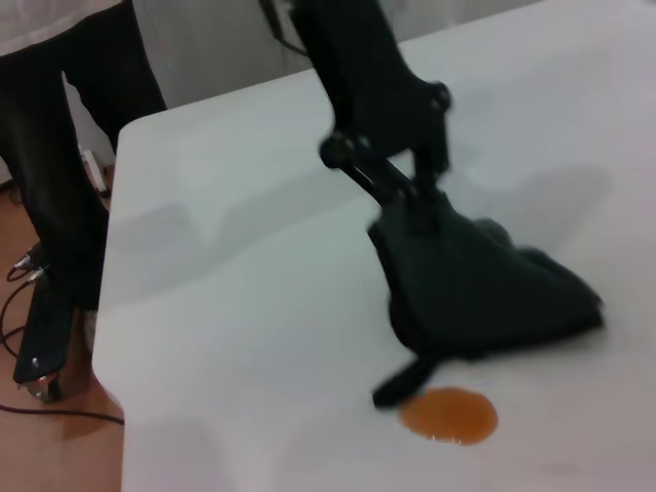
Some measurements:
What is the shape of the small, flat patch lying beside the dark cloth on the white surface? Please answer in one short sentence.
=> The patch is roughly oval.
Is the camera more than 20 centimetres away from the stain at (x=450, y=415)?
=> yep
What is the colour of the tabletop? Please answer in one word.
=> White
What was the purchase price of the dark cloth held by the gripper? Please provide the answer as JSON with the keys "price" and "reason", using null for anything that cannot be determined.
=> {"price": null, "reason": "The price of the cloth cannot be determined from the photo."}
